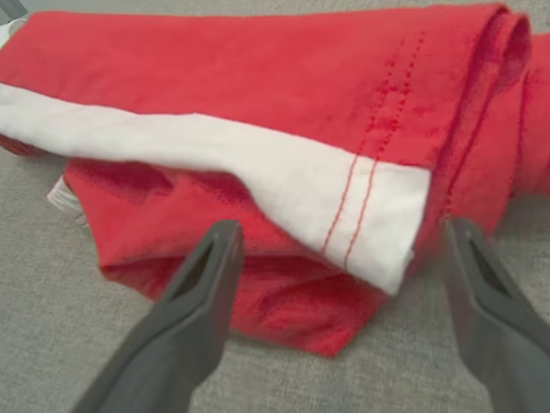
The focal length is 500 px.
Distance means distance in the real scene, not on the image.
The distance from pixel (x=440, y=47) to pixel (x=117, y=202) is 10.9 cm.
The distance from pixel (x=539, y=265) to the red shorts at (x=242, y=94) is 9.4 cm.
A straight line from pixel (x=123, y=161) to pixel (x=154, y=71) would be 3.4 cm long.
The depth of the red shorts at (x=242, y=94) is 14.1 cm.
